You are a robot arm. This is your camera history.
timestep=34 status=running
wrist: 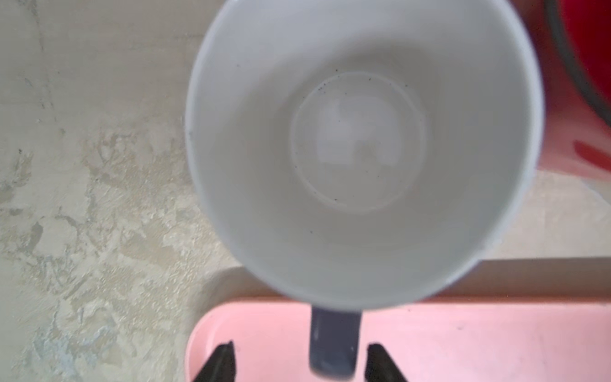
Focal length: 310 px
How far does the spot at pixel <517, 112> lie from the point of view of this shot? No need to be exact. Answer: 7 cm.
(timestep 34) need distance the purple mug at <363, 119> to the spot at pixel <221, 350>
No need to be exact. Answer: 11 cm.
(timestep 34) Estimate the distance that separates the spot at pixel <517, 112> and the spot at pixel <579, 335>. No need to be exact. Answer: 13 cm.
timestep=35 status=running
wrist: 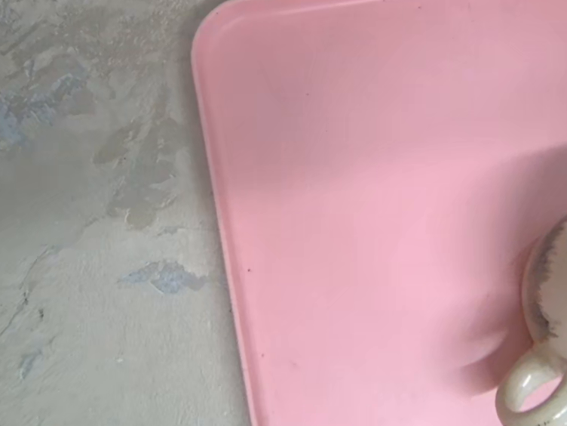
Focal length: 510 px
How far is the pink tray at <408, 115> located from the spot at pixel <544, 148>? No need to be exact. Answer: 9 cm.
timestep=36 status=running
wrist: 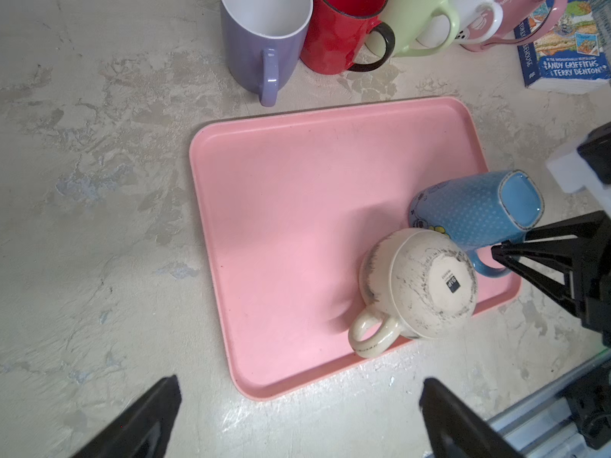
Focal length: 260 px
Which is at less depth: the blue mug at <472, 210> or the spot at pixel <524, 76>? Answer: The blue mug at <472, 210>.
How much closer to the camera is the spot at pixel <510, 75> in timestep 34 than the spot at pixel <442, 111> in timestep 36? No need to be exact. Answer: 30 cm.
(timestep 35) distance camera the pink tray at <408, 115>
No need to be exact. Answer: 30 cm.
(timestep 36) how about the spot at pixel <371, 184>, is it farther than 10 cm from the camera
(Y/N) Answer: Y.
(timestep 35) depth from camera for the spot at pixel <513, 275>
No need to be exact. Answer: 29 cm.
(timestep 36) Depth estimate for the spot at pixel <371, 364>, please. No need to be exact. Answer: 29 cm.
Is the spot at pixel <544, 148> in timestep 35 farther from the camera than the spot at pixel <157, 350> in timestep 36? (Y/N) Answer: Y.
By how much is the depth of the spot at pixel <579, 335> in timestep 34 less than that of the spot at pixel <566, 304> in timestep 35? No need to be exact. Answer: 8 cm.
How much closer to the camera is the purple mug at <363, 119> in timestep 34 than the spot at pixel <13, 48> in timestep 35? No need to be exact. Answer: 15 cm.
